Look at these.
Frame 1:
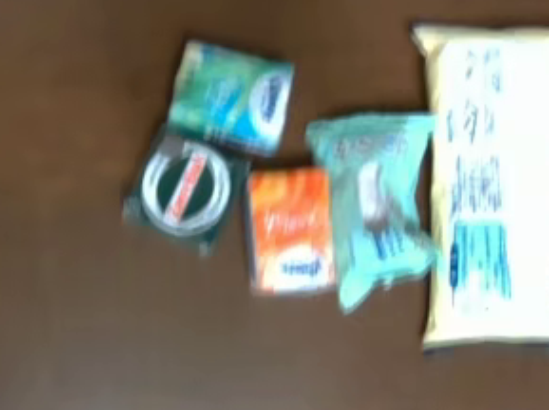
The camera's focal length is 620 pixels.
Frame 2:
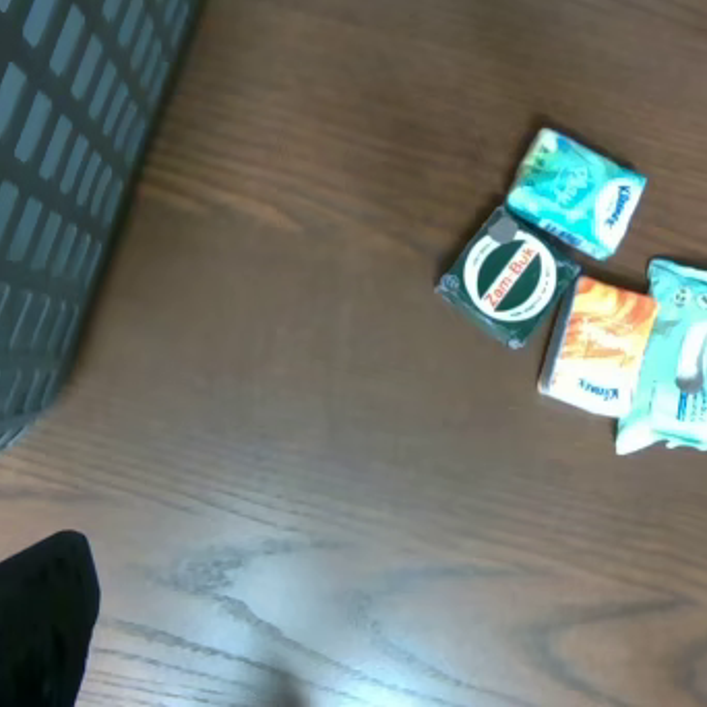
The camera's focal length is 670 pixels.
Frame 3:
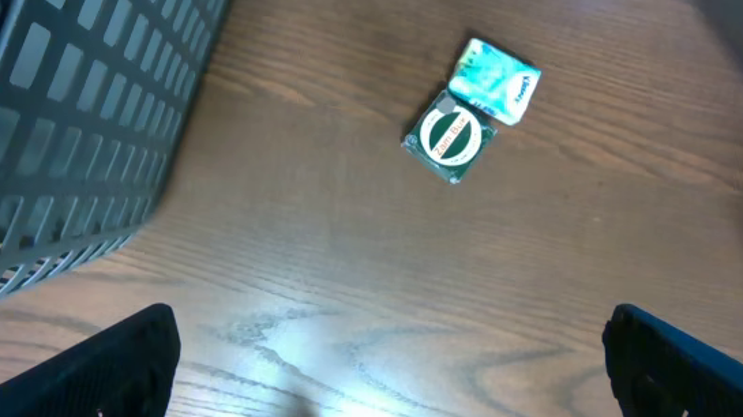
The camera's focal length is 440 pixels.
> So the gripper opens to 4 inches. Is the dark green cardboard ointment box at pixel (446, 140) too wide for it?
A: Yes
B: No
B
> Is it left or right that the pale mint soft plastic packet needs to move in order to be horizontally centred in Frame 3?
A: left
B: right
A
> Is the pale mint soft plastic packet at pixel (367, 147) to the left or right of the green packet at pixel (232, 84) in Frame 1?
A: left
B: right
B
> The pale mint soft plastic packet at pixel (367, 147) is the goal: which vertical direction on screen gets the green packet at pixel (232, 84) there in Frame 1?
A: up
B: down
B
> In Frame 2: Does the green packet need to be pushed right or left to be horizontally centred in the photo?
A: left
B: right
A
